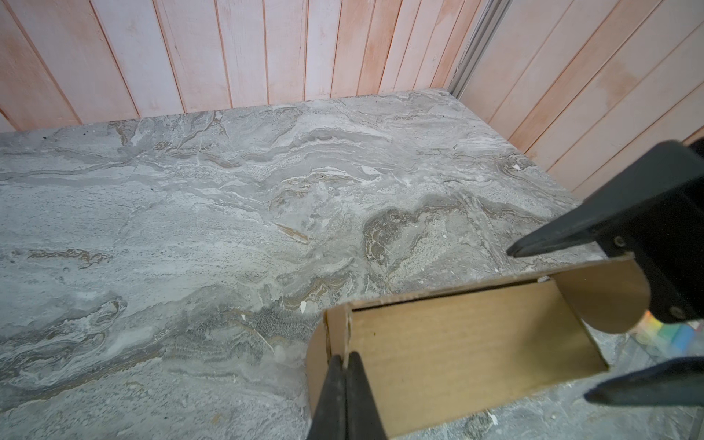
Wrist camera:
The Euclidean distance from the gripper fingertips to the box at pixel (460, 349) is sixty-five millimetres.
